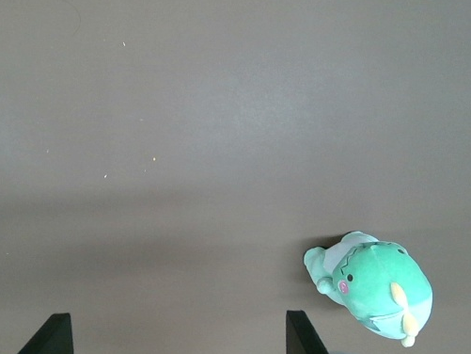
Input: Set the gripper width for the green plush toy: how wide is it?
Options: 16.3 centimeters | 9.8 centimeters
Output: 9.8 centimeters
